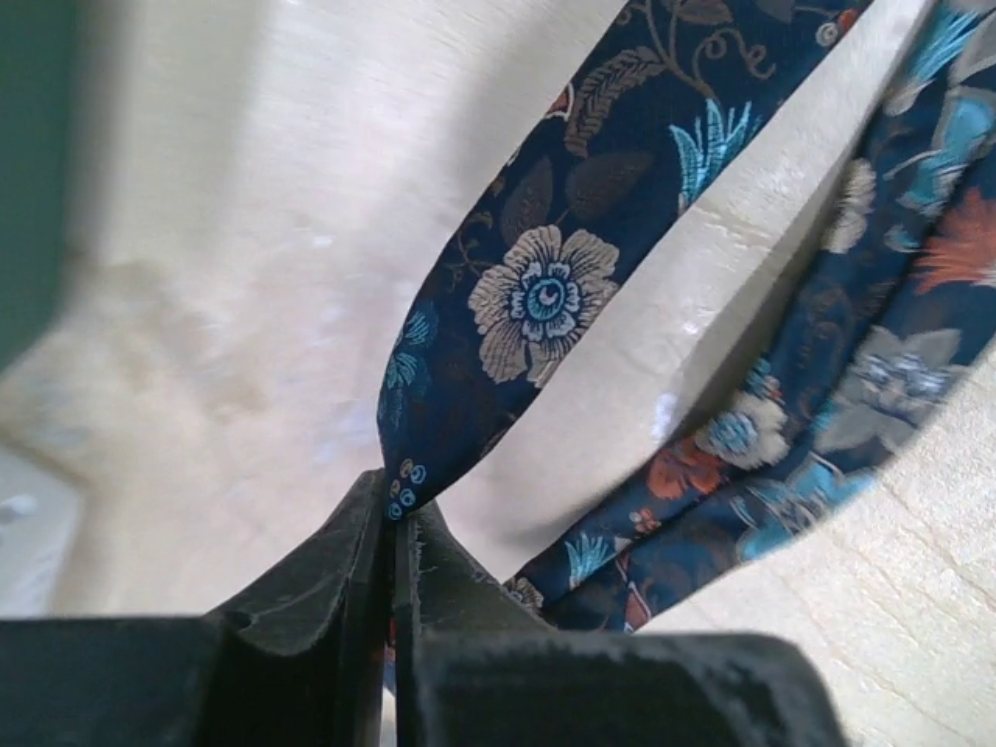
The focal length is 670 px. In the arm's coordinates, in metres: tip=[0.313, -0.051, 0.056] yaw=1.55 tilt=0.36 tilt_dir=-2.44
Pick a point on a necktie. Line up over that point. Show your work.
Necktie: at (959, 198)
Spot straight below the gripper: (444, 375)
Gap right in the picture ≈ 0.105 m
Gap up in the picture ≈ 0.061 m
Picture right, in the arm's axes = (cos(yaw), sin(yaw)) = (cos(1.55), sin(1.55)) = (0.021, 1.000)
Picture up, in the arm's axes = (-sin(yaw), cos(yaw)) = (-1.000, 0.021)
Move = gap right × picture right + gap up × picture up = 0.105 × (0.021, 1.000) + 0.061 × (-1.000, 0.021) = (-0.059, 0.106) m
Goal = tip + move = (0.313, -0.051) + (-0.059, 0.106) = (0.254, 0.055) m
Length of the move = √((-0.059)² + 0.106²) = 0.121 m
Lined up before moving (within 0.02 m)? 0.121 ≥ 0.02, so no
